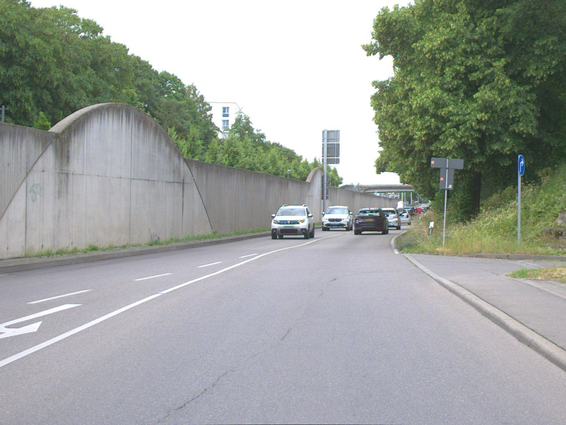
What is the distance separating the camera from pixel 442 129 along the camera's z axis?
136ft

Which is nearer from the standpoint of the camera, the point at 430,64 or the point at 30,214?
the point at 30,214

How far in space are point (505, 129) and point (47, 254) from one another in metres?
17.3

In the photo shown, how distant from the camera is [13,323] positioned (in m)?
15.3

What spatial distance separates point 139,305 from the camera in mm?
17621

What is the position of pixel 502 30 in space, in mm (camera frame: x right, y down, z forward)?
(7777, -6395, 42957)

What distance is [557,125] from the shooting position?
4387 cm

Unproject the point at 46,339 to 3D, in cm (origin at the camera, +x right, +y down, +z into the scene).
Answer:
(-260, 139, 1338)

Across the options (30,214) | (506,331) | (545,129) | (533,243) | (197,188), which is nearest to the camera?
(506,331)

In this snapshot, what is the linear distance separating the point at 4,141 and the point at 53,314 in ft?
42.0

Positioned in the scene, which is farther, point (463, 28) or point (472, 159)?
point (463, 28)

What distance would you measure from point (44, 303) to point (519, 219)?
23.4 meters

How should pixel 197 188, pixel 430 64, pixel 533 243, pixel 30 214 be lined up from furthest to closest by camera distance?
1. pixel 197 188
2. pixel 430 64
3. pixel 533 243
4. pixel 30 214

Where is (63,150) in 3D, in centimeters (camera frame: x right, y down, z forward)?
(-587, -164, 3248)

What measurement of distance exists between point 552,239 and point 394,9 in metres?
11.5

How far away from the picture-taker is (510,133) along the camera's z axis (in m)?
41.5

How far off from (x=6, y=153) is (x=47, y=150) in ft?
9.25

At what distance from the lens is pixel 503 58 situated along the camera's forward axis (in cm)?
4238

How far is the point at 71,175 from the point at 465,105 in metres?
14.9

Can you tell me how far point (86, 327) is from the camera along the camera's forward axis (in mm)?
14622

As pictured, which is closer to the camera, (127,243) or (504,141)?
(127,243)

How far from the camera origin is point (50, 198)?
31.5m

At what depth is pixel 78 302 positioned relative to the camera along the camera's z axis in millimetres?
18256
